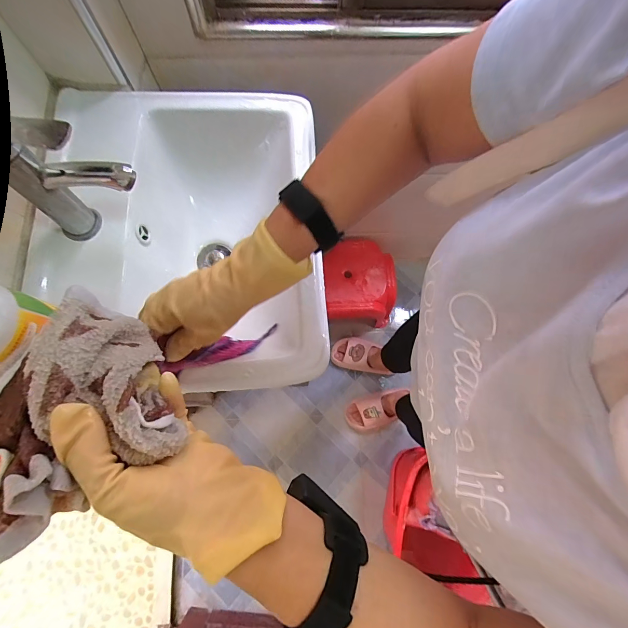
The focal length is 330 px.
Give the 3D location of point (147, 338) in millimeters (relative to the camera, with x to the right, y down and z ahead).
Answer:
(-142, 21, 279)

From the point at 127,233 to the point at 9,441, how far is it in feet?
0.97

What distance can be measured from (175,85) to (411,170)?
21.60 inches

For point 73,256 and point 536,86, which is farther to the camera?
point 73,256

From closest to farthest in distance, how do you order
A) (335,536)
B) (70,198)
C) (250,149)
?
(335,536) < (70,198) < (250,149)

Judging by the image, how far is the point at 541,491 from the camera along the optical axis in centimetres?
16.6

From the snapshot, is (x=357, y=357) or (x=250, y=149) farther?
(x=357, y=357)

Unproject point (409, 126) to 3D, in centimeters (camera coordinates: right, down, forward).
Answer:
(7.4, -14.4, 25.1)

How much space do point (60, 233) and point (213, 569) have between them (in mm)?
423

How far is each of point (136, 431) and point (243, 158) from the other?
0.46 m

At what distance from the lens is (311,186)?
28.0cm

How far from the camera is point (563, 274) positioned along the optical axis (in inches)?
6.01

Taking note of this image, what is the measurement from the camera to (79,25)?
16.07 inches

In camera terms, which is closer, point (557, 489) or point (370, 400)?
point (557, 489)

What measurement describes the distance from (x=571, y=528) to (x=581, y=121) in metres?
0.20

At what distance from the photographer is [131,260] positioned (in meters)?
0.43

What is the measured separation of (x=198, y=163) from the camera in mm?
515

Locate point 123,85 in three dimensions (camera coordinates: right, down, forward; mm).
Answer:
(-284, -341, 487)

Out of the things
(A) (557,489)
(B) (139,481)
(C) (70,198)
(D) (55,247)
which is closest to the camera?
(A) (557,489)

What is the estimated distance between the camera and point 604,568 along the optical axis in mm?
136

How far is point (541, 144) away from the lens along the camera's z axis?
18.2 cm

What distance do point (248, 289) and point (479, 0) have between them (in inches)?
23.39

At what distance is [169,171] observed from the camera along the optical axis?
1.663ft
